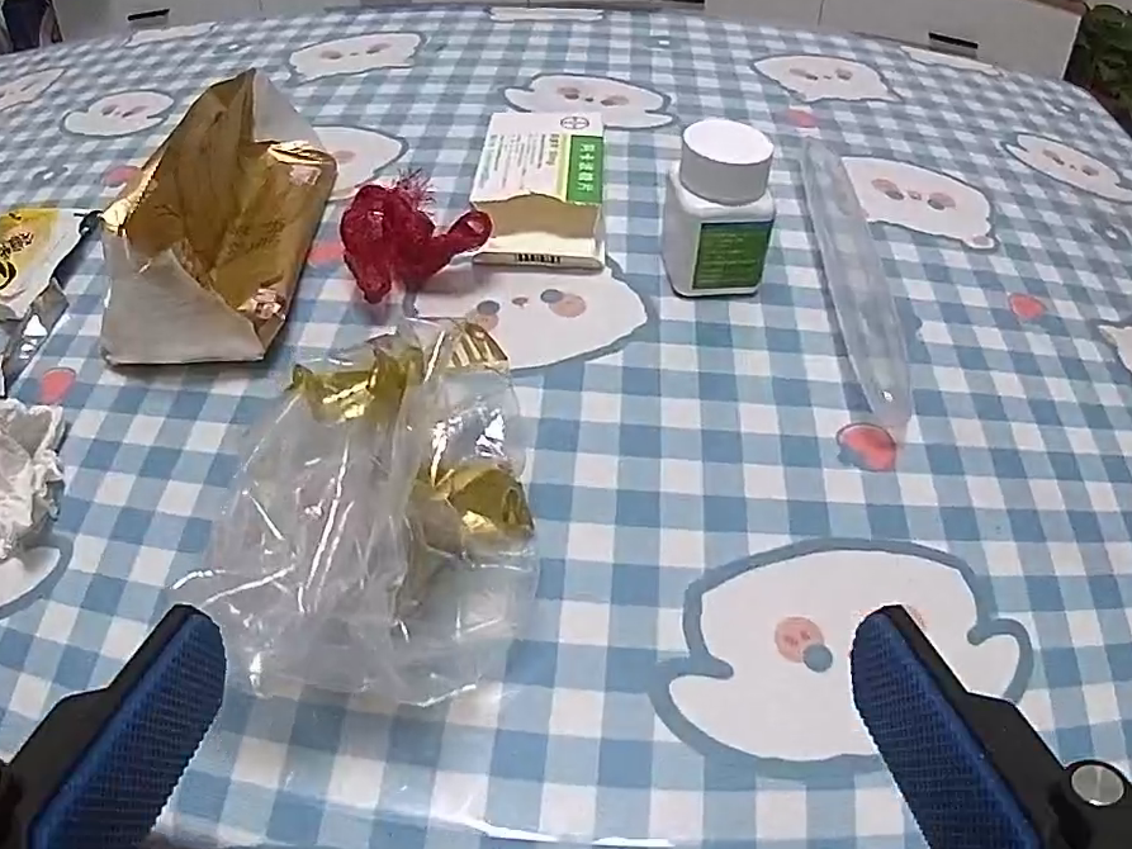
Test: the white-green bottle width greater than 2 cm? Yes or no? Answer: yes
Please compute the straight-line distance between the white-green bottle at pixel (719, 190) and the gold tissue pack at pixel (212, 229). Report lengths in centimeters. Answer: The white-green bottle at pixel (719, 190) and the gold tissue pack at pixel (212, 229) sit about 22.0 cm from each other.
